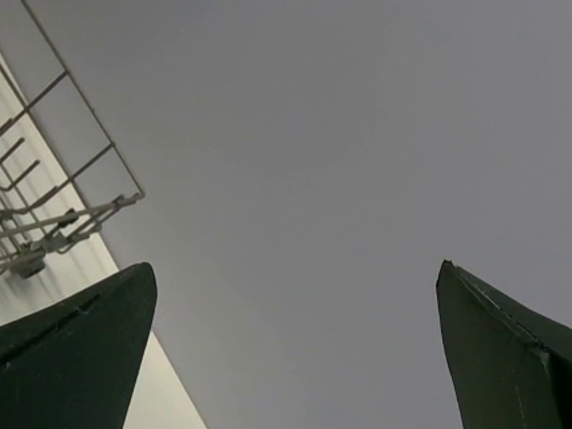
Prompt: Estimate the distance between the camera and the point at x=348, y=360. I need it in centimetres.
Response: In camera coordinates, the point at x=348, y=360 has a depth of 60.6 centimetres.

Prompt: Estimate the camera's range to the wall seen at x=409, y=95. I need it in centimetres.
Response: Relative to the camera, the wall seen at x=409, y=95 sits at a depth of 52.7 centimetres.

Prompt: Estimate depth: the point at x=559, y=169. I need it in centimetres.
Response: In camera coordinates, the point at x=559, y=169 has a depth of 47.9 centimetres.

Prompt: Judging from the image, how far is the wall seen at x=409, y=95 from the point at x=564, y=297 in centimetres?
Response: Going straight from the wall seen at x=409, y=95 to the point at x=564, y=297 covers 25.2 centimetres.

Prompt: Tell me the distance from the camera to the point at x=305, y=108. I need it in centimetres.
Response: In this image, the depth of the point at x=305, y=108 is roughly 57.1 centimetres.

